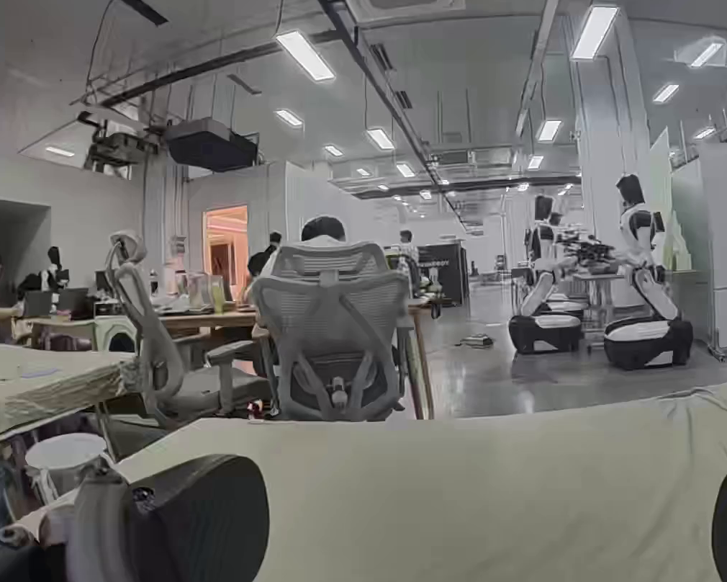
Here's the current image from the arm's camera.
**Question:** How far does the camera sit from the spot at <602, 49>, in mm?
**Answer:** Depth: 4901 mm.

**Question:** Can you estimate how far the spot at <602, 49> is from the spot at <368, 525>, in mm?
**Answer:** roughly 6990 mm

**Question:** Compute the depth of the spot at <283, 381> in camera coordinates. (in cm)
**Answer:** 150.3 cm, roughly.

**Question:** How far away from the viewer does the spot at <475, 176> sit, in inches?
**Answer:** Approximately 313.9 in.

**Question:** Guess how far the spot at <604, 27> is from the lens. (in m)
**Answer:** Close to 3.162 m.

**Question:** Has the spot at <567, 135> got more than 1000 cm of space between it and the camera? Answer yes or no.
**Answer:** No.

